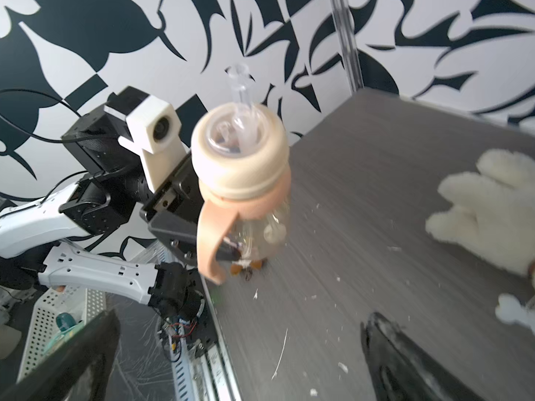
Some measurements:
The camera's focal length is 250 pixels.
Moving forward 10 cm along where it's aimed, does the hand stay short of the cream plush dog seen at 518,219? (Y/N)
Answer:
Y.
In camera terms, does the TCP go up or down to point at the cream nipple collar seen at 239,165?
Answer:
Up.
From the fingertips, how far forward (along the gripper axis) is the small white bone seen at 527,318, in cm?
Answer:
15.7 cm.
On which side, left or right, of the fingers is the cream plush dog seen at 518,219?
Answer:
Right.
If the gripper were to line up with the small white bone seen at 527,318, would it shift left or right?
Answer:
Right.
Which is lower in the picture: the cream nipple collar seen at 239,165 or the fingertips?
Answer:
The fingertips.
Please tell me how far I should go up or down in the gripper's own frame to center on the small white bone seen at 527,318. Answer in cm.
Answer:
Down 20.6 cm.
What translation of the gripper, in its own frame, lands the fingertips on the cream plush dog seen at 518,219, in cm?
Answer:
Right 33.5 cm, down 8.8 cm, forward 19.6 cm.
